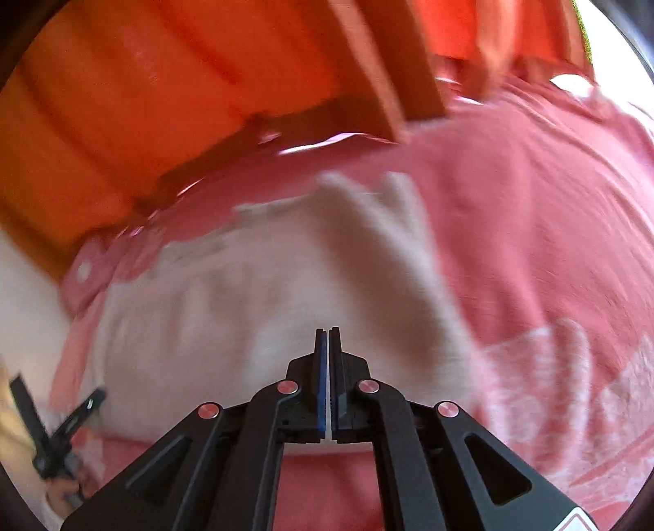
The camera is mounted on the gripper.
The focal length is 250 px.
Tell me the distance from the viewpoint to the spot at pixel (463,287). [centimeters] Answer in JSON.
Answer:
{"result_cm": 17.2}
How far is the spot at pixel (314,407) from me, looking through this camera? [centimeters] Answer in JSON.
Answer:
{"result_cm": 7.3}
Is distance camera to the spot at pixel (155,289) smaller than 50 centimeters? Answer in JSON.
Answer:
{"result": true}
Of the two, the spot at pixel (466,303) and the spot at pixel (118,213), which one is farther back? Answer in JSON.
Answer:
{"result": "spot at pixel (118,213)"}
